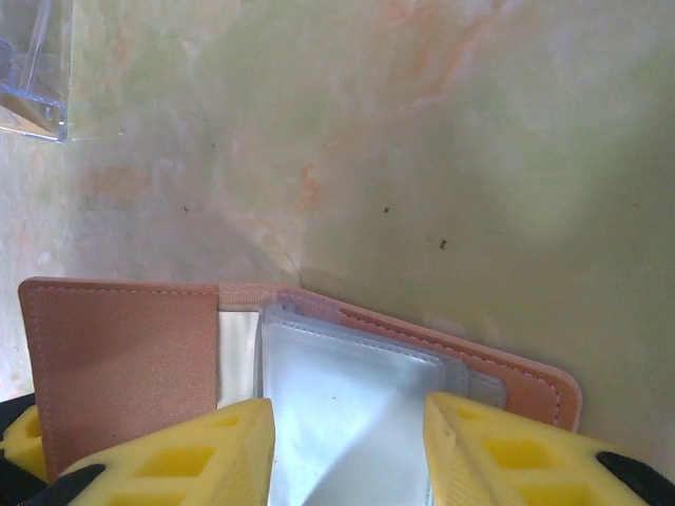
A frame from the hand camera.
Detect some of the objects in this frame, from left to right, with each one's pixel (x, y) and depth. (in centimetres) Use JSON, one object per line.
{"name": "clear plastic box", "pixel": [35, 35], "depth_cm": 19.8}
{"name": "brown leather card wallet", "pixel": [113, 364], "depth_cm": 12.0}

